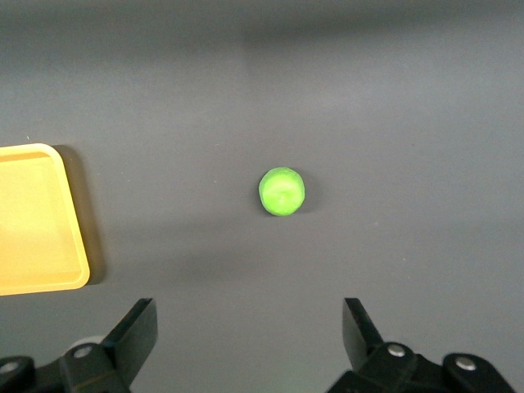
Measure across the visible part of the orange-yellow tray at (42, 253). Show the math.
Real size: about 27.3 cm
Edge pixels: (44, 144), (44, 291)
Size in pixels = 291 - 144 = 147 px
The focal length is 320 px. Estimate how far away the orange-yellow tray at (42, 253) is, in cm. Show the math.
Distance = focal length * real size / size in pixels = 320 * 27.3 / 147 = 59.4 cm
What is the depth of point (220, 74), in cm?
51.9
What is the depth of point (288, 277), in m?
0.592
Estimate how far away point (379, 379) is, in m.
0.087
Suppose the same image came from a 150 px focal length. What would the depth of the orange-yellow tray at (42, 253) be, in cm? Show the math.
Distance = focal length * real size / size in pixels = 150 * 27.3 / 147 = 27.9 cm
